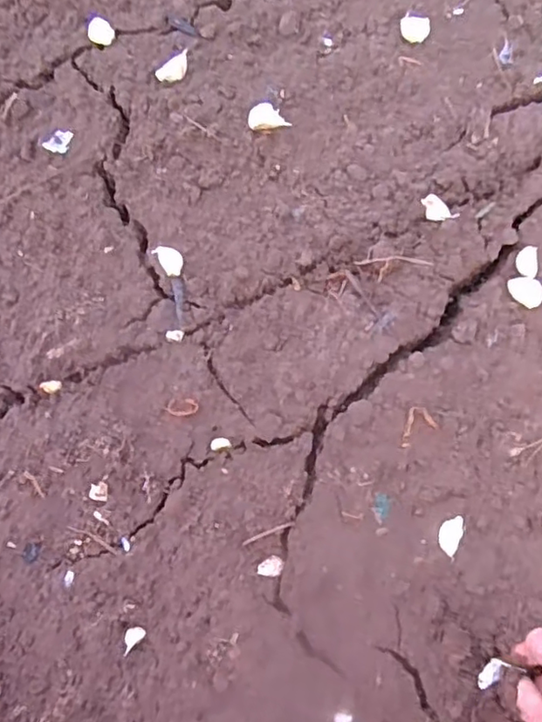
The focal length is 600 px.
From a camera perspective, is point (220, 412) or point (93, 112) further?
point (93, 112)

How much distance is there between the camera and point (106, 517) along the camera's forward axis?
1.699 feet

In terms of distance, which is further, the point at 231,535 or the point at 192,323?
the point at 192,323

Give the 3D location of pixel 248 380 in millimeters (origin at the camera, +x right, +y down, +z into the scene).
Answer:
(-21, 18, 548)

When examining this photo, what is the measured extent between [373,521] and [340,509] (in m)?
0.029

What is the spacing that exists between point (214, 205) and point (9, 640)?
17.34 inches

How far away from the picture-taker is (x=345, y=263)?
1.900ft

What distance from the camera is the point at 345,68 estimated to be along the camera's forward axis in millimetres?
674

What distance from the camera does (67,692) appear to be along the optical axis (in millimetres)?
473

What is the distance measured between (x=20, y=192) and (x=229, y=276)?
0.244m

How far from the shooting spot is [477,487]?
530mm

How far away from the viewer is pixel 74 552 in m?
0.510

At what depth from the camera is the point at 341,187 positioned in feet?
2.020

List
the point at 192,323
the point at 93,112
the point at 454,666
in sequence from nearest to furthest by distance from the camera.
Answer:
the point at 454,666 < the point at 192,323 < the point at 93,112

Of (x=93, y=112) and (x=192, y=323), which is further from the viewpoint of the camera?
(x=93, y=112)

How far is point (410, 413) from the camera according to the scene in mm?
542

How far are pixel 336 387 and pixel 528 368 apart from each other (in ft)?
0.600

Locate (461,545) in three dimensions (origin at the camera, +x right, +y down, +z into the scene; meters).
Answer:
(0.163, 0.158, 0.512)

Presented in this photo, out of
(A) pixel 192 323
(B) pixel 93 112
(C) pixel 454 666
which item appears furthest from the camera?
(B) pixel 93 112

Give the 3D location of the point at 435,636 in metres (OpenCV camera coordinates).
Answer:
(0.136, 0.228, 0.492)

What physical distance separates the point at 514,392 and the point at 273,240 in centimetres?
27.1

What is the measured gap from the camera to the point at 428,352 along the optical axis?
0.558m

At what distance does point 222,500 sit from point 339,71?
1.595 feet
